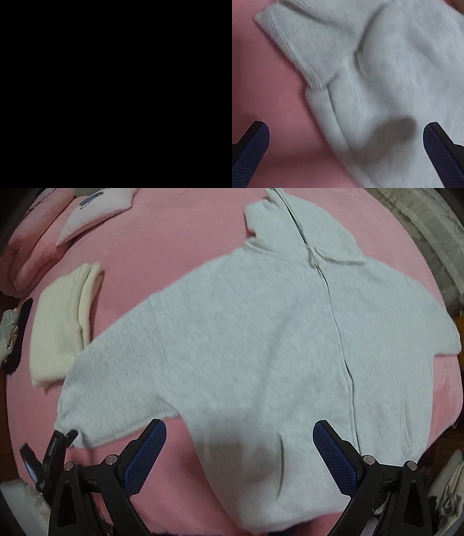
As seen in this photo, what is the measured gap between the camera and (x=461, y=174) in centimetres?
7.0

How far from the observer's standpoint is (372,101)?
13.0cm

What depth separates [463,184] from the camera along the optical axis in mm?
67

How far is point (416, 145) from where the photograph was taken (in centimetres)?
13.0

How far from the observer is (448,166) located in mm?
82

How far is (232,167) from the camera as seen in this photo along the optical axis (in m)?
0.071
